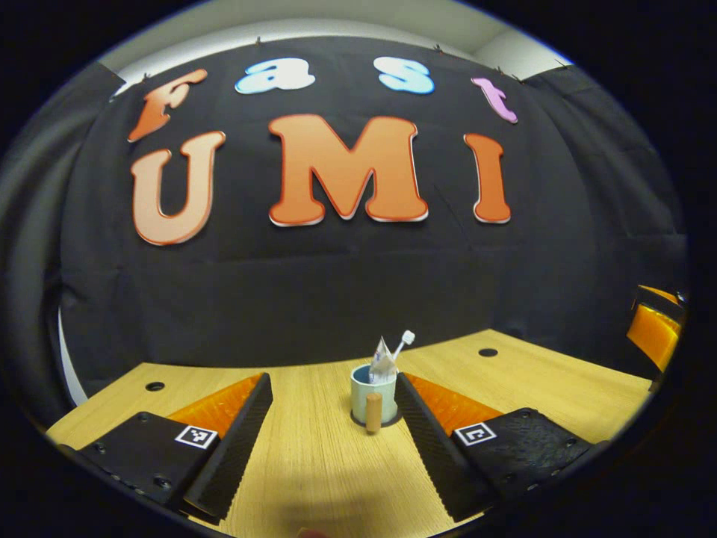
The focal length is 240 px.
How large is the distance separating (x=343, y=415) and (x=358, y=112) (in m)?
0.654

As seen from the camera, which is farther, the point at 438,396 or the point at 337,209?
the point at 337,209

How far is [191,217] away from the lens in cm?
34.2

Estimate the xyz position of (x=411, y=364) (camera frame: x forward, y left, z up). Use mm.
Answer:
(474, -120, -232)

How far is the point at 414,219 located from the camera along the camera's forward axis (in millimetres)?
450

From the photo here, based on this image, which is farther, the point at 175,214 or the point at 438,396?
the point at 175,214

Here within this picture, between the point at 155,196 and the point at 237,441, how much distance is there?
1.559 ft

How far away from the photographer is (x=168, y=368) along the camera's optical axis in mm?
375

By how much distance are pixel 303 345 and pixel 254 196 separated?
13.50 inches

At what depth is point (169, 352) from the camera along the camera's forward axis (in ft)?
1.202

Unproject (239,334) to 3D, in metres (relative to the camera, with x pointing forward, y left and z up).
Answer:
(0.409, 0.230, -0.146)

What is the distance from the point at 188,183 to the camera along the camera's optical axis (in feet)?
1.067

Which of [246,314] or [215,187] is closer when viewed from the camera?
[215,187]

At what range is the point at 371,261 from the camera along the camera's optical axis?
449 mm

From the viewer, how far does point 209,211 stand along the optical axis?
0.354 meters

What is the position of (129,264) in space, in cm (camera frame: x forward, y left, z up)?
(30.9, 44.7, 1.7)

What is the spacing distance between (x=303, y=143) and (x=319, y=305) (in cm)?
35.2

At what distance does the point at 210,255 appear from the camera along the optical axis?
14.54 inches

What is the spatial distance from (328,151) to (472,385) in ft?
1.911

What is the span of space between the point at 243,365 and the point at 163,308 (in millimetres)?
219

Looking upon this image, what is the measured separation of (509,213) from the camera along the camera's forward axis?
0.507 m
